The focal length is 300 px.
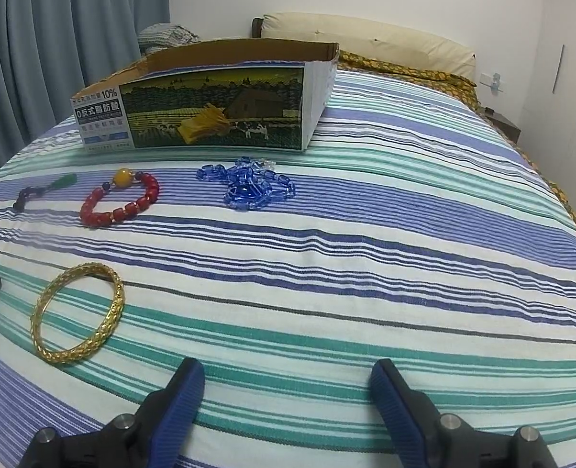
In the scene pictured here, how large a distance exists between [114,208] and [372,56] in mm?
2238

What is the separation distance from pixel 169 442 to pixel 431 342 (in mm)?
118

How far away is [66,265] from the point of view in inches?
6.20

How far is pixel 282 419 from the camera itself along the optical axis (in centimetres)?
9.6

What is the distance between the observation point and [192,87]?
0.234 meters

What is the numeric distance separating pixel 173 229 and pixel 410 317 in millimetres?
149

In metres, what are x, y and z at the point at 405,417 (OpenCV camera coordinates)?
(0.036, 0.053, 0.071)

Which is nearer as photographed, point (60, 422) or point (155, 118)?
point (60, 422)

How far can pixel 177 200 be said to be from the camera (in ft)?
0.679

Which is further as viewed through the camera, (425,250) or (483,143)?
(483,143)

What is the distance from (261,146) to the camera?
0.879 feet

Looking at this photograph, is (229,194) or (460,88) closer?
(229,194)

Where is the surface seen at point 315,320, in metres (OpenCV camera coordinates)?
(0.013, 0.040, 0.131)

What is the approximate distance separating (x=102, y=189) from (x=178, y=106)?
0.103 metres

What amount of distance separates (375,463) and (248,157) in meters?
0.242

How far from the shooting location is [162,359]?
0.114 metres

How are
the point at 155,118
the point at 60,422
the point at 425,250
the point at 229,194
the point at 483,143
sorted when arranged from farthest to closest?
the point at 483,143
the point at 155,118
the point at 229,194
the point at 425,250
the point at 60,422

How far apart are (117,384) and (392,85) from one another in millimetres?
653

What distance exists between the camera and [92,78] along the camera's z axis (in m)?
1.298

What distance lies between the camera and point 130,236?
0.177m

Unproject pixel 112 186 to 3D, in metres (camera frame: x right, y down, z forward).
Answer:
(-0.156, -0.049, 0.230)

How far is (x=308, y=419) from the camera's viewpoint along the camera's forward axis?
3.76 inches

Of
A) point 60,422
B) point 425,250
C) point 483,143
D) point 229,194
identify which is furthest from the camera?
point 483,143
